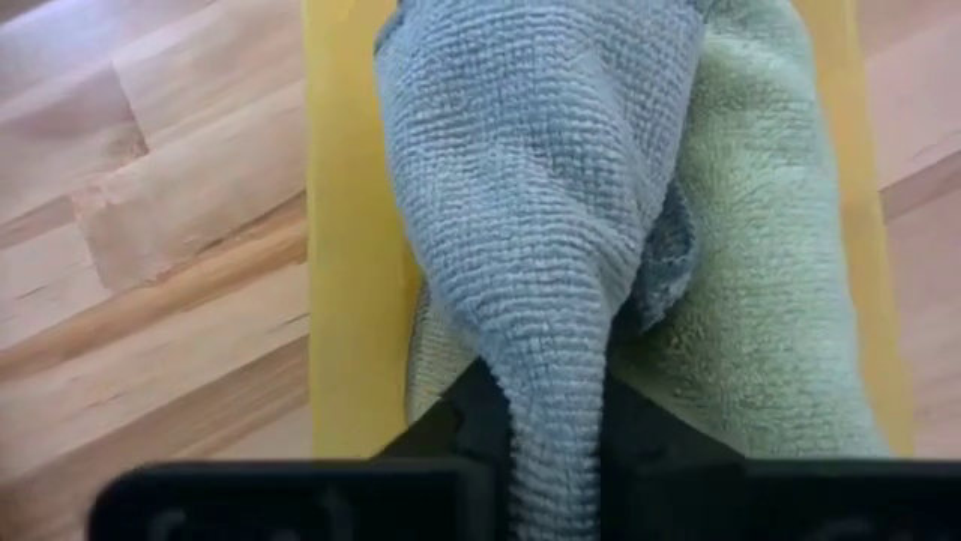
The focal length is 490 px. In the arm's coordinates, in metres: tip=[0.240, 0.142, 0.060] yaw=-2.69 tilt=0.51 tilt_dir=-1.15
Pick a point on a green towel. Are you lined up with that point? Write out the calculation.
Green towel: at (766, 271)
Where the gripper would land: (512, 358)
Offset right in the image ≈ 0.041 m
Offset up in the image ≈ 0.016 m
Image right, in the arm's axes = (cos(yaw), sin(yaw)) = (cos(-2.69), sin(-2.69)) = (-0.900, -0.436)
Image up, in the arm's axes = (-sin(yaw), cos(yaw)) = (0.436, -0.900)
Move = offset right · image right + offset up · image up = 0.041 · (-0.900, -0.436) + 0.016 · (0.436, -0.900) = (-0.030, -0.032) m
Goal = tip + move = (0.240, 0.142) + (-0.030, -0.032) = (0.210, 0.110) m
Length of the move = √((-0.030)² + (-0.032)²) = 0.044 m
Lined up (within 0.02 m)? 0.044 ≥ 0.02, so no
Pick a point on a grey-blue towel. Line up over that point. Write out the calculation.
Grey-blue towel: at (533, 196)
Where the gripper would land: (512, 358)
Offset right in the image ≈ -0.003 m
Offset up in the image ≈ 0.025 m
Image right, in the arm's axes = (cos(yaw), sin(yaw)) = (cos(-2.69), sin(-2.69)) = (-0.900, -0.436)
Image up, in the arm's axes = (-sin(yaw), cos(yaw)) = (0.436, -0.900)
Move = offset right · image right + offset up · image up = -0.003 · (-0.900, -0.436) + 0.025 · (0.436, -0.900) = (0.014, -0.021) m
Goal = tip + move = (0.240, 0.142) + (0.014, -0.021) = (0.254, 0.121) m
Length of the move = √(0.014² + (-0.021)²) = 0.025 m
Lined up before the move (within 0.02 m)? 0.025 ≥ 0.02, so no
